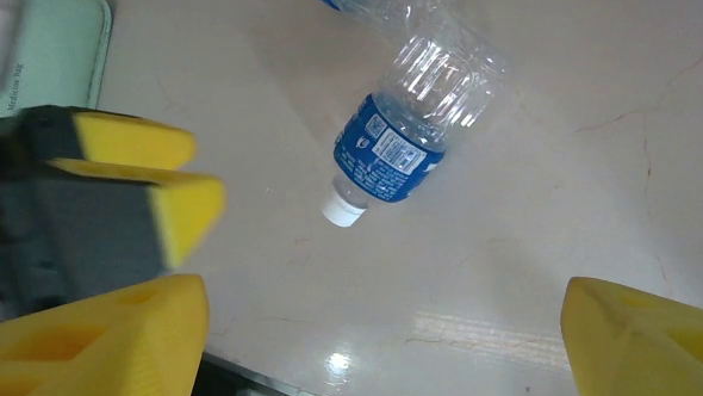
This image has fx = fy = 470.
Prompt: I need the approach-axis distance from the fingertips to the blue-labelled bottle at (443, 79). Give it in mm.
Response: Only counting the approach direction, the blue-labelled bottle at (443, 79) is forward of the fingertip plane by 198 millimeters.

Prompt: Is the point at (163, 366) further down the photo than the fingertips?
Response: Yes.

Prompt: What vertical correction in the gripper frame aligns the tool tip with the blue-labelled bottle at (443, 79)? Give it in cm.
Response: The up/down offset of the blue-labelled bottle at (443, 79) from the tool axis, in the gripper's frame, is 2.6 centimeters down.

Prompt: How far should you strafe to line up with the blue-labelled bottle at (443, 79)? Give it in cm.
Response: The left/right gap between the gripper fingers and the blue-labelled bottle at (443, 79) measures 3.6 centimeters to the right.

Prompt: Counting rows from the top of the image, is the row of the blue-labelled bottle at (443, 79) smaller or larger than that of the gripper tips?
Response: The row number is smaller for the blue-labelled bottle at (443, 79).

